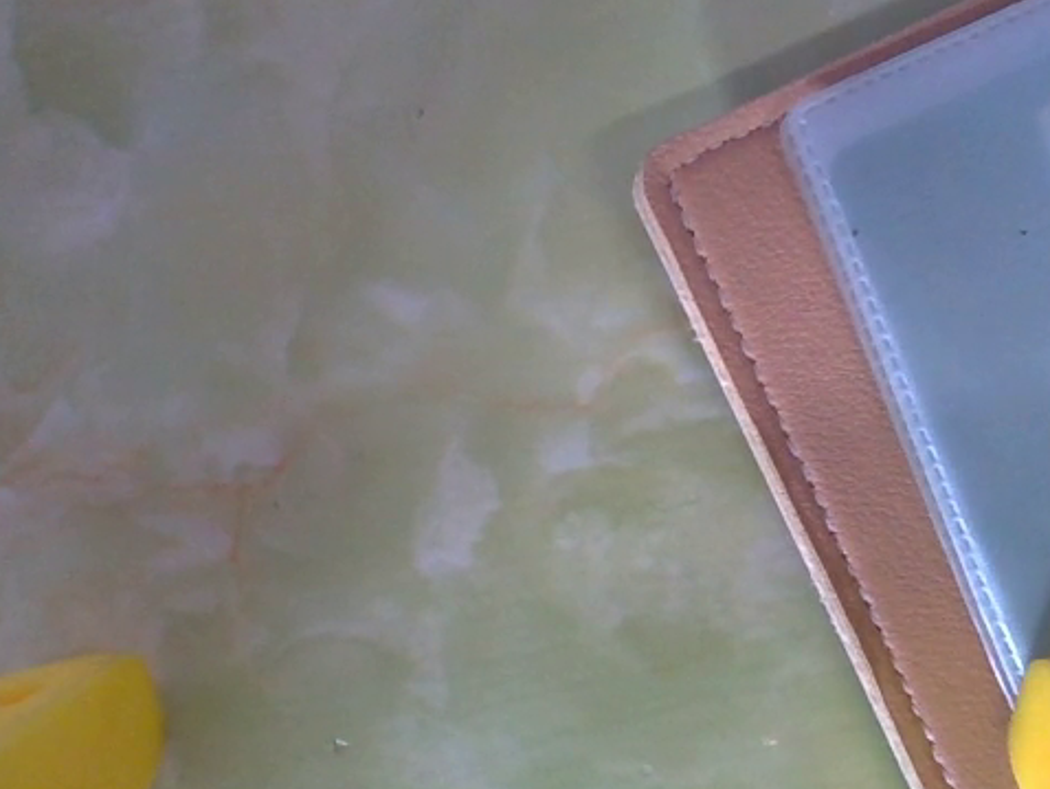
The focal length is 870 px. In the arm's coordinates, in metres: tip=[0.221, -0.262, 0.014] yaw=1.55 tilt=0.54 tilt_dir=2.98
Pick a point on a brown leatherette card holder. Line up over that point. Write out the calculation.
Brown leatherette card holder: pixel (721, 207)
Going straight down, the gripper lands at: (581, 641)
Offset right in the picture ≈ 0.016 m
Offset up in the picture ≈ 0.048 m
Picture right, in the arm's axes = (cos(yaw), sin(yaw)) = (cos(1.55), sin(1.55)) = (0.021, 1.000)
Picture up, in the arm's axes = (-sin(yaw), cos(yaw)) = (-1.000, 0.021)
Move = offset right · picture right + offset up · picture up = 0.016 · (0.021, 1.000) + 0.048 · (-1.000, 0.021) = (-0.048, 0.017) m
Goal = tip + move = (0.221, -0.262) + (-0.048, 0.017) = (0.173, -0.245) m
Distance to move = √((-0.048)² + 0.017²) = 0.051 m
Lined up before the move (within 0.02 m)? 0.051 ≥ 0.02, so no
